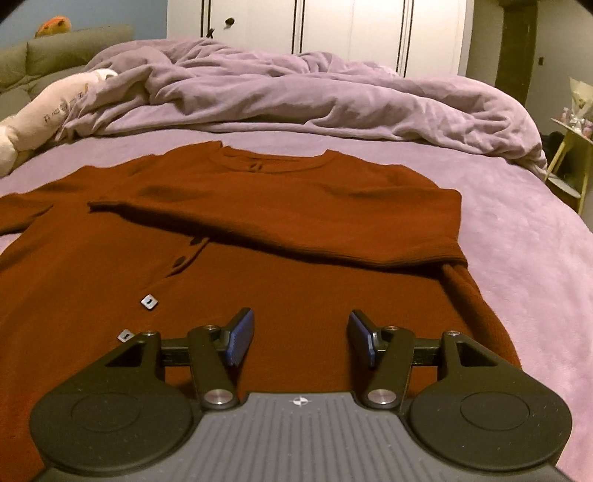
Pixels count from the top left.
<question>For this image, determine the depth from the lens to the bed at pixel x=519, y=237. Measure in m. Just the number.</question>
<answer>0.260</answer>
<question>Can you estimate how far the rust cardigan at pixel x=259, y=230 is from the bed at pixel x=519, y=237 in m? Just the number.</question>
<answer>0.302</answer>
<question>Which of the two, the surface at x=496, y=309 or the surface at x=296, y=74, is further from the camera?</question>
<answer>surface at x=296, y=74</answer>
